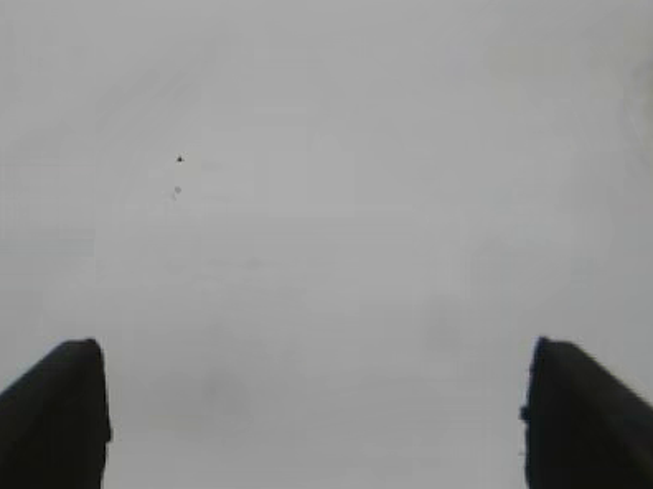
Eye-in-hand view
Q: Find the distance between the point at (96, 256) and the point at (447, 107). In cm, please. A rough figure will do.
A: 20 centimetres
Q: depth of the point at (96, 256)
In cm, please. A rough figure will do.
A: Maybe 41 centimetres.
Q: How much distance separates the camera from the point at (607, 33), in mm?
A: Around 483 millimetres.
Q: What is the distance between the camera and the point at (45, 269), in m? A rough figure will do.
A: It's roughly 0.40 metres from the lens.
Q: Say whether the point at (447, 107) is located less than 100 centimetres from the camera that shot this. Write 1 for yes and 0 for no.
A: 1
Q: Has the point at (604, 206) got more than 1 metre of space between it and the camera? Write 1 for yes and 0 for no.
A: 0
